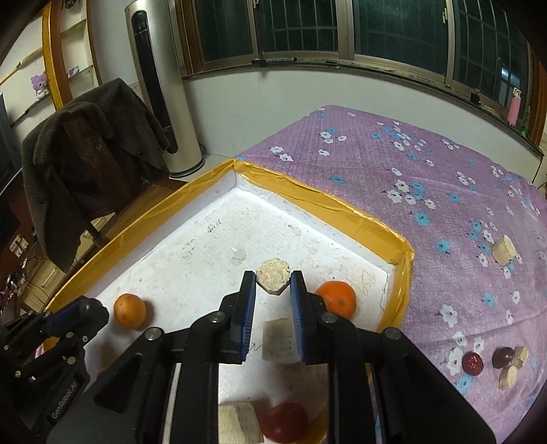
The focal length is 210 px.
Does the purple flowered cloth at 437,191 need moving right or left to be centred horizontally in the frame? left
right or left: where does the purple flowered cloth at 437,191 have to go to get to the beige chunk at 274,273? left
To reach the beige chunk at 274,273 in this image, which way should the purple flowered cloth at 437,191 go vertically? down
